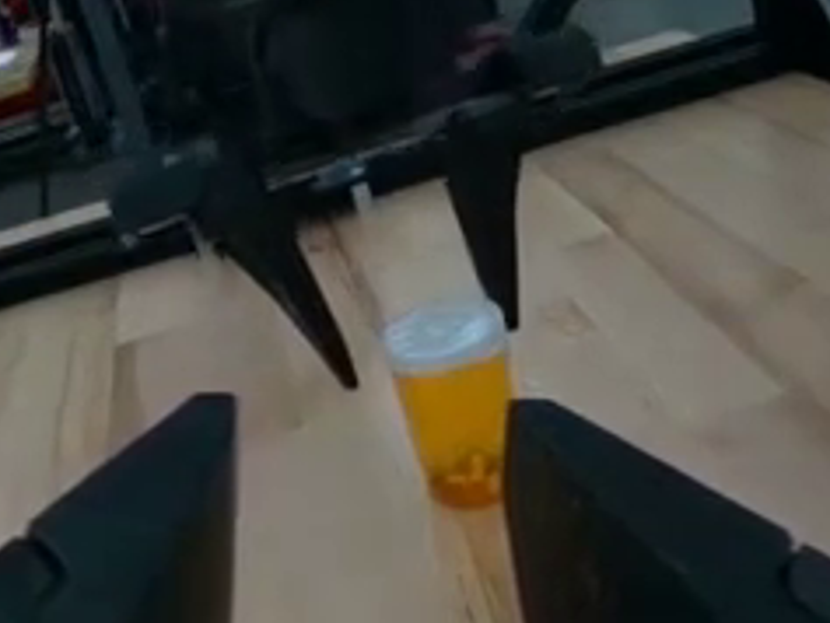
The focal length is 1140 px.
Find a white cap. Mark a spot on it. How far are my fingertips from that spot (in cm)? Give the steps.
Where the fingertips would meet: at (394, 460), depth: about 11.0 cm
White cap: at (446, 337), depth: about 39.9 cm
Ahead = object depth - fingertip depth = 39.9 - 11.0 = 28.9 cm
Right of the fingertips: about 4.5 cm
Down from the fingertips: about 0.7 cm
Total distance = sqrt(ahead^2 + right^2 + down^2) = sqrt(28.9^2 + 4.5^2 + 0.7^2) = 29.3 cm
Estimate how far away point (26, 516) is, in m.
0.50
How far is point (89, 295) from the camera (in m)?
0.74
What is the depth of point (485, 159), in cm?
41.5
